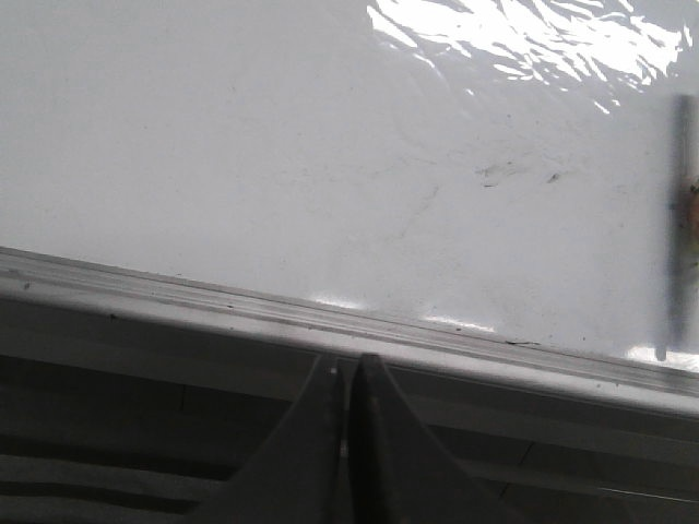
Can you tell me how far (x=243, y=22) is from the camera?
0.22 meters

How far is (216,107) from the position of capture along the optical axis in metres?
0.22

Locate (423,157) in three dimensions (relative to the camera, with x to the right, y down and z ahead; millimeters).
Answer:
(30, -34, 224)

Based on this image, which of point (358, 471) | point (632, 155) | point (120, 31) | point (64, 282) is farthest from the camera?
point (632, 155)

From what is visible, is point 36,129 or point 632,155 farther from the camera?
point 632,155

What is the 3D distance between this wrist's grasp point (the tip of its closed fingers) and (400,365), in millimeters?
97

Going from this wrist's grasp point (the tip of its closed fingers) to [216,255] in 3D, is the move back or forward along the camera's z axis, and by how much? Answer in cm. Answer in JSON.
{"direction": "forward", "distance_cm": 9.5}

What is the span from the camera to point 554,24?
0.786 ft

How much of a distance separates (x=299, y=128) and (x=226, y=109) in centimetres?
3.0

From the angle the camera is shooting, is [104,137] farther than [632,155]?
No

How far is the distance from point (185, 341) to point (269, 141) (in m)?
0.08

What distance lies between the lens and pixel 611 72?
24.1cm

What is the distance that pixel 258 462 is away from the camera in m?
0.07

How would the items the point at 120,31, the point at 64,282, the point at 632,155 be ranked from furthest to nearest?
the point at 632,155 > the point at 120,31 > the point at 64,282

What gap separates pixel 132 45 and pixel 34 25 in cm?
3.8

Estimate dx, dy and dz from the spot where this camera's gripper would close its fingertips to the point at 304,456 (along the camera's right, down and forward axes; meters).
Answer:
(-0.006, -0.003, -0.042)

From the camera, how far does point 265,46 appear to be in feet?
0.72

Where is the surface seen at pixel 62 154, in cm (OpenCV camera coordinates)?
(-11.0, -3.3, 20.8)

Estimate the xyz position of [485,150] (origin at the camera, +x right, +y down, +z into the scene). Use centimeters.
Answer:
(5.7, -3.8, 22.8)

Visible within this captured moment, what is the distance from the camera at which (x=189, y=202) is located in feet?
0.70

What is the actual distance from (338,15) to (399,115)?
0.05 metres

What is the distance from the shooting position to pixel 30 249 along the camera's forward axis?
20.4cm

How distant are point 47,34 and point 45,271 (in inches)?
3.69

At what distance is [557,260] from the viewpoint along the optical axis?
0.748 feet

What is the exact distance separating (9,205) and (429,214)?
16.2 cm

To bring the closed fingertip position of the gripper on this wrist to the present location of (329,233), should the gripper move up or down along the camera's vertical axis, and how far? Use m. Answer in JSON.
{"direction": "up", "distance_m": 0.036}
